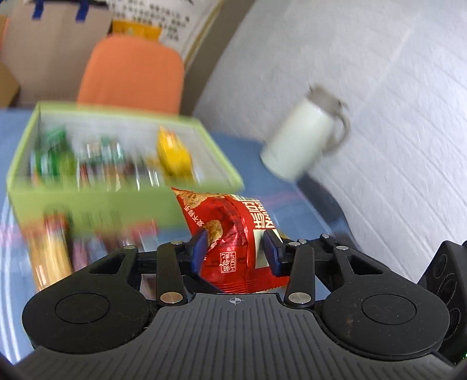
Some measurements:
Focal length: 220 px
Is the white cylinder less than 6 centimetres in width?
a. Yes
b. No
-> b
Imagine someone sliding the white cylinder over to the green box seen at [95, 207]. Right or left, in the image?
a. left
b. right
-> a
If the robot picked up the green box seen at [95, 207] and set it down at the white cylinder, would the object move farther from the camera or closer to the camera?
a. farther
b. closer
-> a
